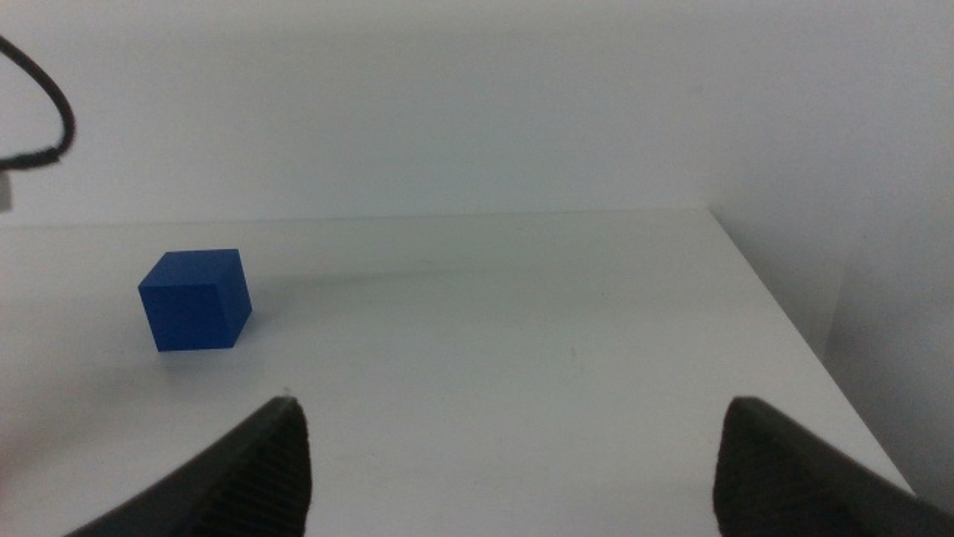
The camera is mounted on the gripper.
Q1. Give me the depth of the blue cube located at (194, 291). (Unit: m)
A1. 0.434 m.

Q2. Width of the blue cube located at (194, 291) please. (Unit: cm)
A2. 6.7 cm.

